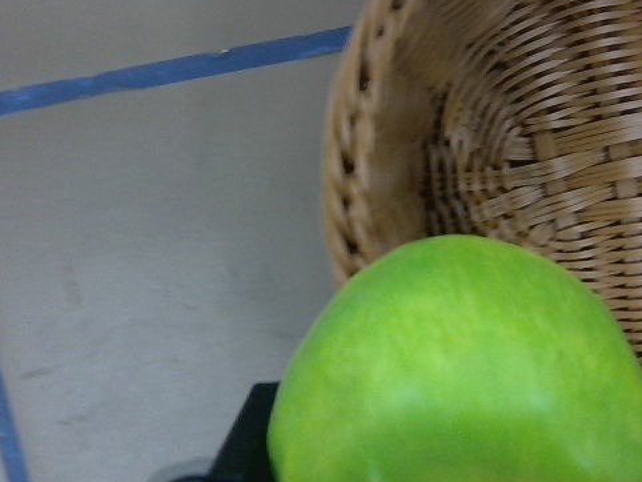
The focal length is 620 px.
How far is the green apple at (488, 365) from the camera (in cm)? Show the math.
Physical span ≈ 8.2 cm
Opposite edges: (288, 365), (640, 365)
Apparent span = 640 - 288 = 352 px
Depth = focal length × physical span / apparent span = 620 × 8.2 / 352 = 14.4 cm
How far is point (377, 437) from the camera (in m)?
0.133
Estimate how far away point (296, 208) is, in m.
0.271
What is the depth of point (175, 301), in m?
0.272
